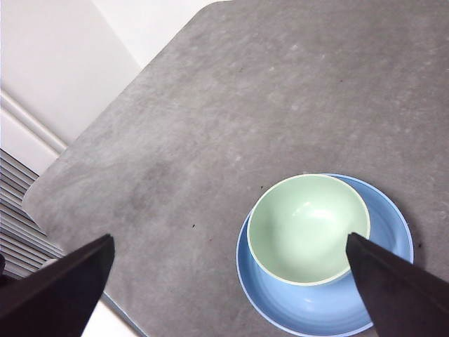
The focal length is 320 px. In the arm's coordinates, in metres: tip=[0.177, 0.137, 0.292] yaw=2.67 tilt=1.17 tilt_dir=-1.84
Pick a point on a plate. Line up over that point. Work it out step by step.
Plate: pixel (316, 312)
Going straight down, the gripper lands: below the picture
Error right in the picture ≈ -0.024 m
Error up in the picture ≈ 0.062 m
Picture right, in the arm's axes = (cos(yaw), sin(yaw)) = (cos(2.67), sin(2.67)) = (-0.891, 0.454)
Picture up, in the arm's axes = (-sin(yaw), cos(yaw)) = (-0.454, -0.891)
Move = error right · picture right + error up · picture up = -0.024 · (-0.891, 0.454) + 0.062 · (-0.454, -0.891) = (-0.007, -0.066) m
Goal = tip + move = (0.177, 0.137) + (-0.007, -0.066) = (0.170, 0.071) m
Distance to move = √((-0.007)² + (-0.066)²) = 0.066 m
Lined up before the move (within 0.02 m)? 0.066 ≥ 0.02, so no
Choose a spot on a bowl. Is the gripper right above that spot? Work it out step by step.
Bowl: pixel (302, 227)
Going straight down, the gripper lands: below the picture
Error right in the picture ≈ -0.021 m
Error up in the picture ≈ 0.164 m
Picture right, in the arm's axes = (cos(yaw), sin(yaw)) = (cos(2.67), sin(2.67)) = (-0.891, 0.454)
Picture up, in the arm's axes = (-sin(yaw), cos(yaw)) = (-0.454, -0.891)
Move = error right · picture right + error up · picture up = -0.021 · (-0.891, 0.454) + 0.164 · (-0.454, -0.891) = (-0.056, -0.156) m
Goal = tip + move = (0.177, 0.137) + (-0.056, -0.156) = (0.121, -0.019) m
Distance to move = √((-0.056)² + (-0.156)²) = 0.166 m
Lined up (within 0.02 m)? 0.166 ≥ 0.02, so no
